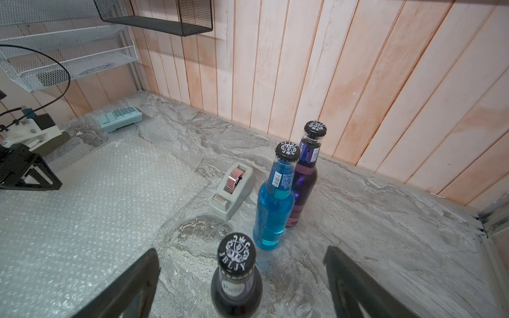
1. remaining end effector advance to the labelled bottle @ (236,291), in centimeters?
Close to 1.8 centimeters.
